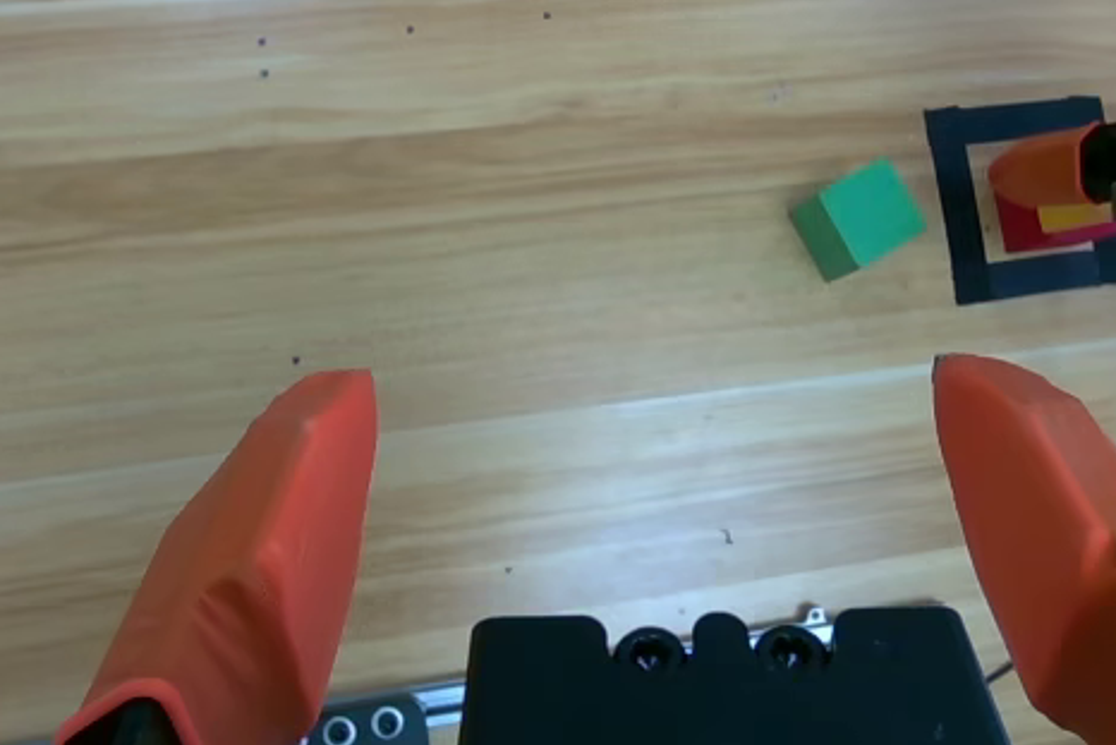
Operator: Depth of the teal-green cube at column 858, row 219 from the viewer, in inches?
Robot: Roughly 17.0 in.
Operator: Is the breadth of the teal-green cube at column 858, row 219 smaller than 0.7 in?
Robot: no
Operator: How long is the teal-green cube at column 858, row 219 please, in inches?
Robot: 2.1 in.
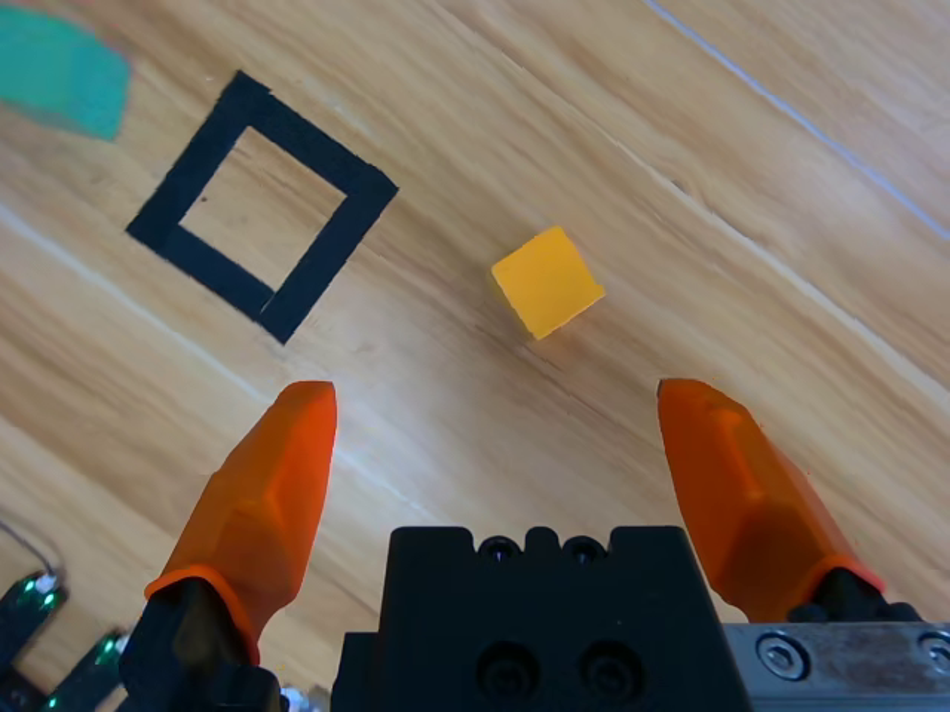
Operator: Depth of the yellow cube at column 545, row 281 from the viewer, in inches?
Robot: Roughly 10.5 in.
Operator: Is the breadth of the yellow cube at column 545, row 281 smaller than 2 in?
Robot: yes
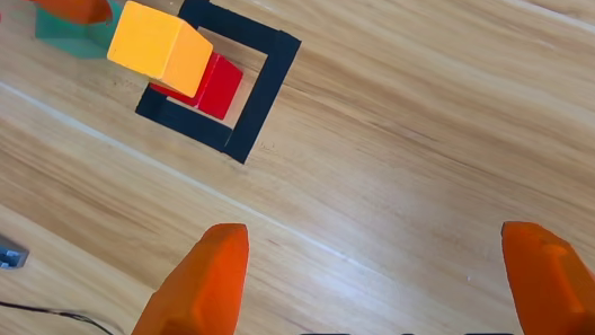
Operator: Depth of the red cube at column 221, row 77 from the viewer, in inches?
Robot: Roughly 12.2 in.
